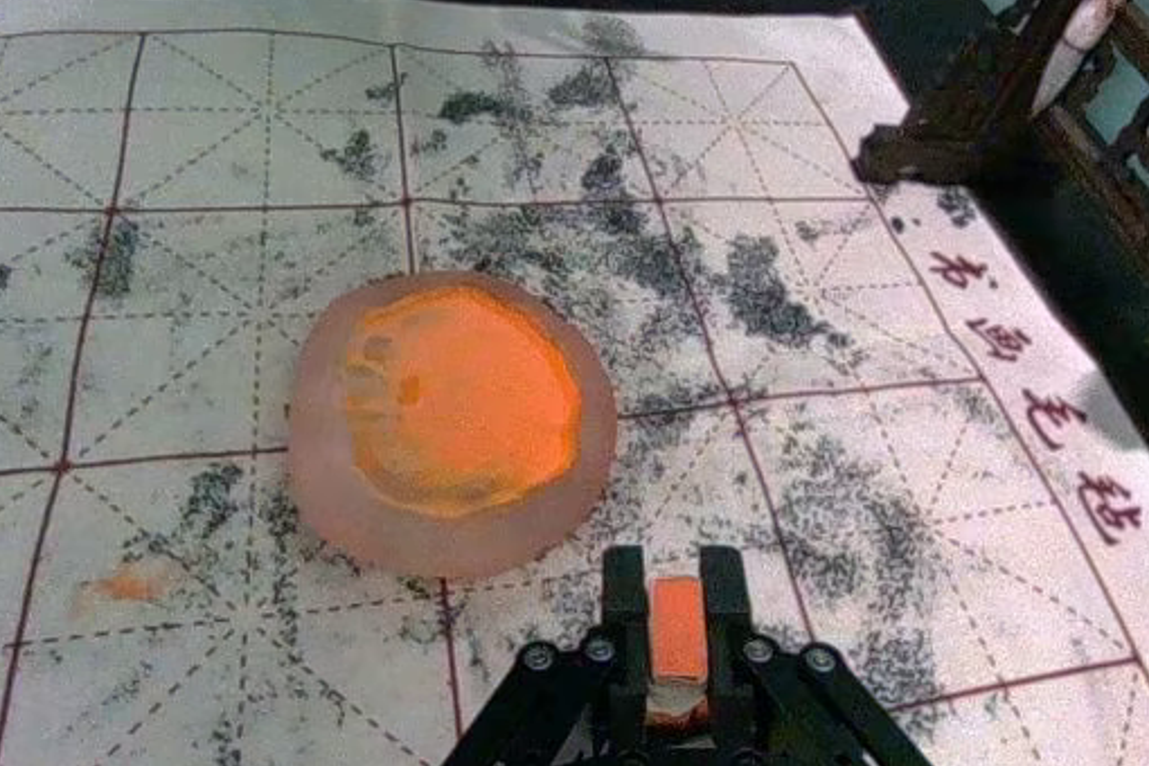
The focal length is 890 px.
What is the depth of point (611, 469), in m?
0.272
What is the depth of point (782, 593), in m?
0.254
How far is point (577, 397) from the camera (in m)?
0.267
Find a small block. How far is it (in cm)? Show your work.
Position in the image: (679, 629)
Edges: (678, 577), (678, 681)
Size in pixels = 681 - 577 = 104 px
Real size ≈ 1.7 cm
Depth = focal length * real size / size in pixels = 890 * 1.7 / 104 = 14.5 cm
